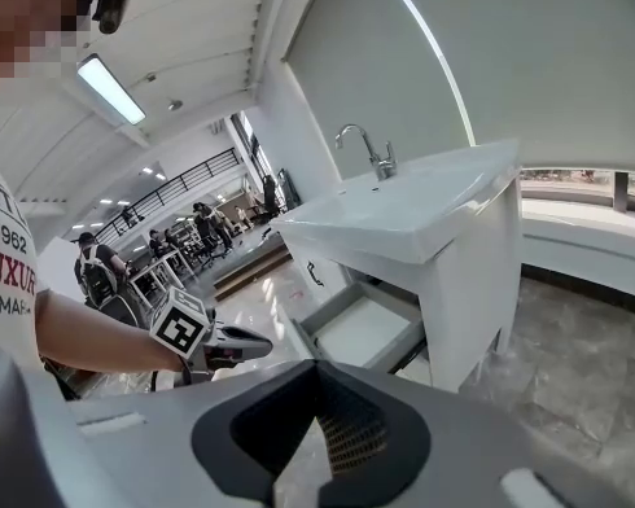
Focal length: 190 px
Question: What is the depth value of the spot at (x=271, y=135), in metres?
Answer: It's 3.495 m away.

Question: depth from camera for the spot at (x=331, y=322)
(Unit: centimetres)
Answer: It's 55.7 cm away.

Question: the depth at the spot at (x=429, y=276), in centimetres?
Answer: 25.4 cm from the camera.

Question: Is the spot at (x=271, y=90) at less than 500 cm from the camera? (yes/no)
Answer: Yes

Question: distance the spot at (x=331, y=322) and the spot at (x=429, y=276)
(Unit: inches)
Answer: Close to 14.5 in.

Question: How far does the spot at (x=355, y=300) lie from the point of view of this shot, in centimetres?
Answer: Depth: 58.6 cm.

